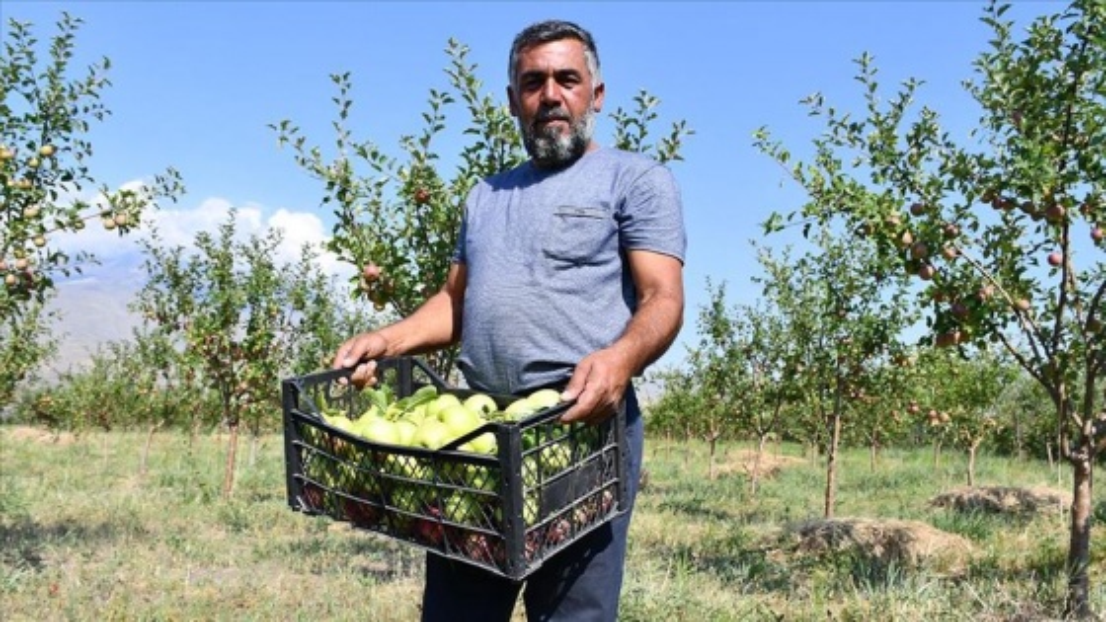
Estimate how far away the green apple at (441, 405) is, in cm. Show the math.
Edge pixels: (426, 415), (457, 397)
True span ≈ 8.7 cm
Span in pixels = √((457 - 426)² + (415 - 397)²) = 36 px
Focal length ≈ 960 px
Distance from the camera = focal length × true span / span in pixels = 960 × 8.7 / 36 = 232.0 cm
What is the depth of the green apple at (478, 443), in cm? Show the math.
Edge pixels: (457, 448), (497, 448)
True span ≈ 8.5 cm
Span in pixels = 497 - 457 = 40 px
Distance from the camera = focal length × true span / span in pixels = 960 × 8.5 / 40 = 204.0 cm
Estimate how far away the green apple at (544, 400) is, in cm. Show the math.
Edge pixels: (527, 400), (560, 394)
True span ≈ 7.7 cm
Span in pixels = √((560 - 527)² + (400 - 394)²) = 34 px
Distance from the camera = focal length × true span / span in pixels = 960 × 7.7 / 34 = 217.4 cm
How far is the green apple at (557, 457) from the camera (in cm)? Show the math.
Edge pixels: (555, 443), (555, 475)
True span ≈ 6.8 cm
Span in pixels = 475 - 443 = 32 px
Distance from the camera = focal length × true span / span in pixels = 960 × 6.8 / 32 = 204.0 cm
